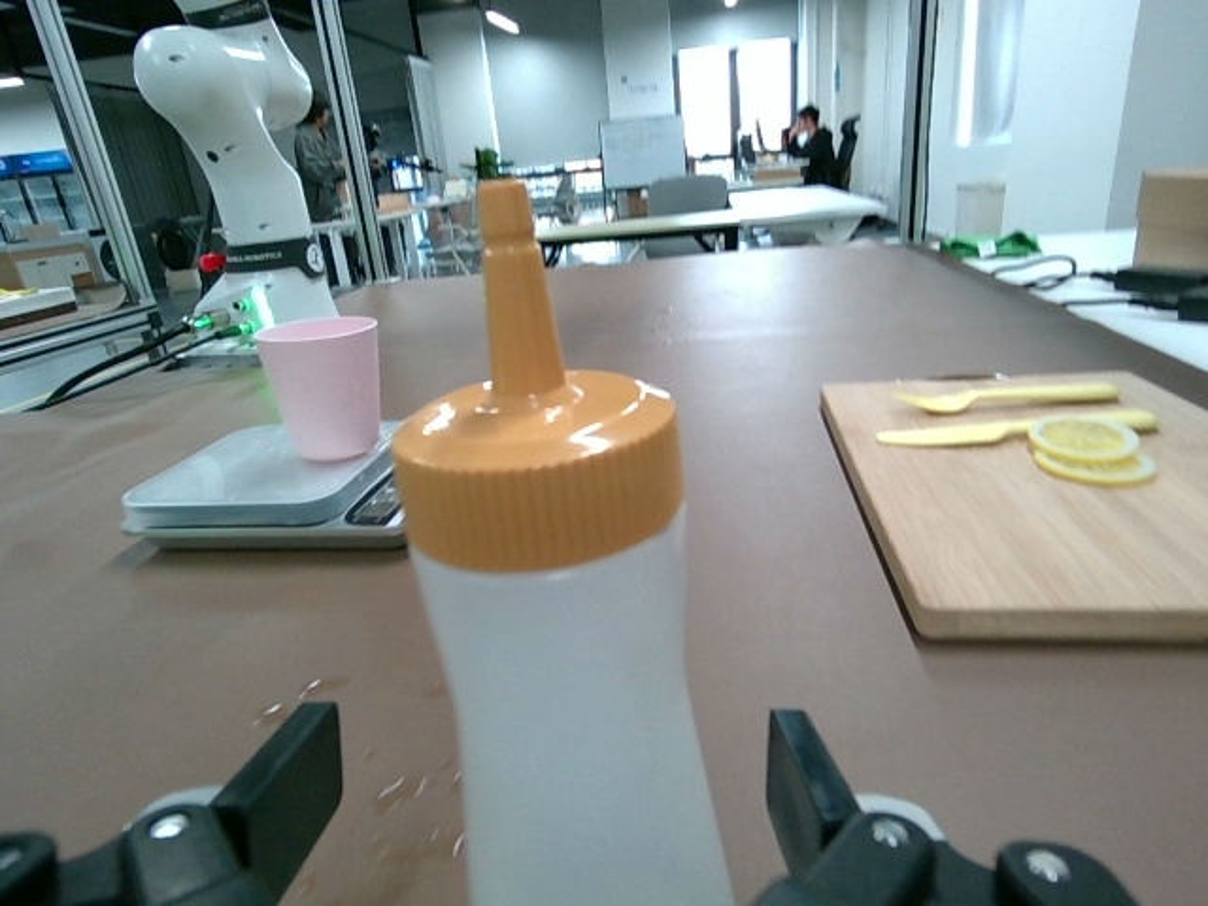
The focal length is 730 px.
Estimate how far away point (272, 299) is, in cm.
97.9
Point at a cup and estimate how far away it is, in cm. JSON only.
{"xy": [321, 363], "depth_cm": 44.4}
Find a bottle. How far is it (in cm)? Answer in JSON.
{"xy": [538, 476], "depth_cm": 10.9}
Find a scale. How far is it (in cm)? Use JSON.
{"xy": [246, 491], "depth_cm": 44.6}
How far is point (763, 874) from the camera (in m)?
0.22
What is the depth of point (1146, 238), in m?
1.01
